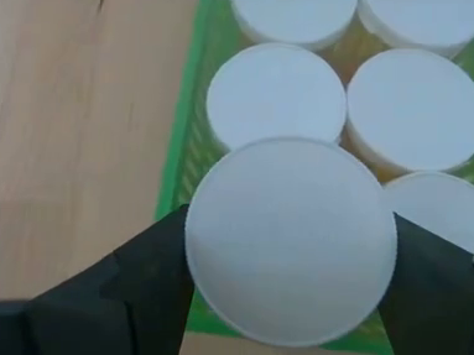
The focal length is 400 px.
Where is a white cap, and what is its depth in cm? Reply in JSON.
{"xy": [292, 240], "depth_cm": 8.6}
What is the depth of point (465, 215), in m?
0.12
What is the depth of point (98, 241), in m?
0.18
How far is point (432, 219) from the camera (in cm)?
11.6
